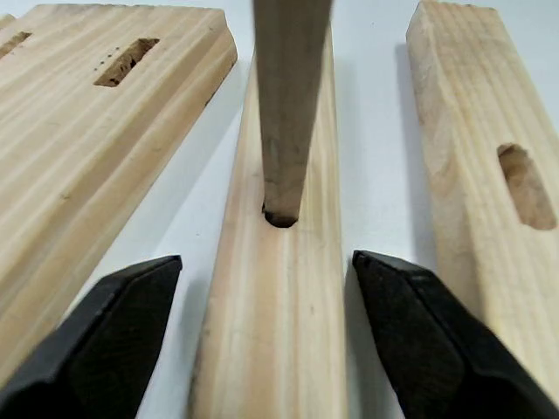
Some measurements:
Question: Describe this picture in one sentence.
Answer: Seen between two black gripper fingers, an upright piece of wood meets a hole in a pale wooden bar, with more slotted wooden pieces lying on either side.

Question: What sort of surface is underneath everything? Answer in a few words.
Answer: A plain white surface

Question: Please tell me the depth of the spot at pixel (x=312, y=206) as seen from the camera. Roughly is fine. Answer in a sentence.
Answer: The spot at pixel (x=312, y=206) sits about 9 centimetres away.

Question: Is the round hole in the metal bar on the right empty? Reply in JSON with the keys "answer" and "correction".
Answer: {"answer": "yes", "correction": "The bar on the right is wooden, not metal, and its hole is an elongated slot rather than round."}

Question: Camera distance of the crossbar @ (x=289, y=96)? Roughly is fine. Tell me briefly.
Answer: Looks like 5 centimetres.

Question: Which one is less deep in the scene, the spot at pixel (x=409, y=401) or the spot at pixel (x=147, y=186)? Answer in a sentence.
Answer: The spot at pixel (x=409, y=401) is nearer.

